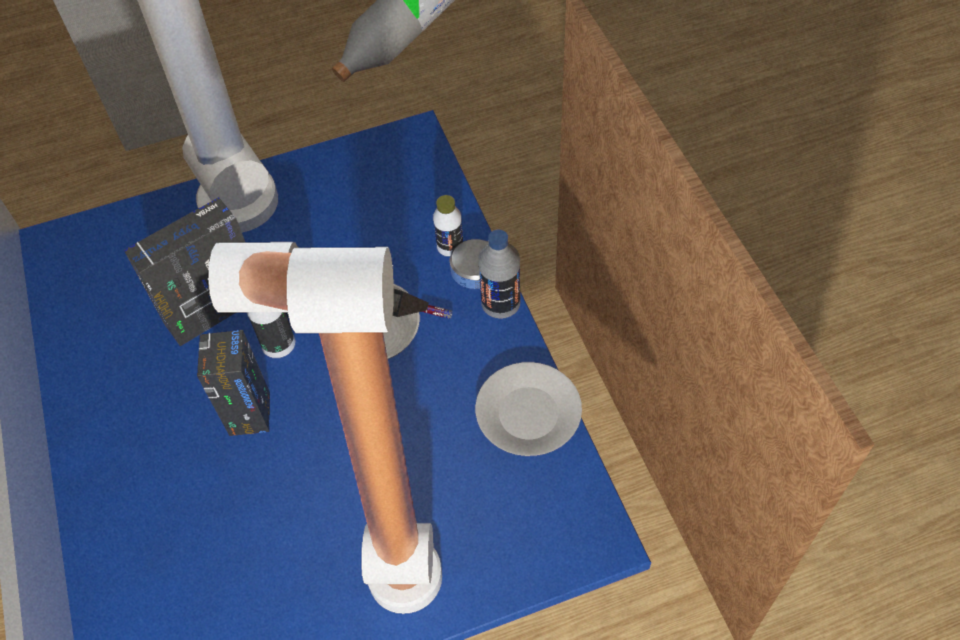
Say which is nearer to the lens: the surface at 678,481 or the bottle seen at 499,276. The bottle seen at 499,276.
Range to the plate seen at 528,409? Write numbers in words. One hundred fifty-four centimetres.
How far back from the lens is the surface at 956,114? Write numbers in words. Two hundred eighty-six centimetres.
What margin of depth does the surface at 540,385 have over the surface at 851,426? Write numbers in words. Twenty-four centimetres.
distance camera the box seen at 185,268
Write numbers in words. One hundred fifty-two centimetres.
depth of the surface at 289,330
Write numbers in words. One hundred fifty-nine centimetres.
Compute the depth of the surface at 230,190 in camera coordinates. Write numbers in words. One hundred sixty-eight centimetres.
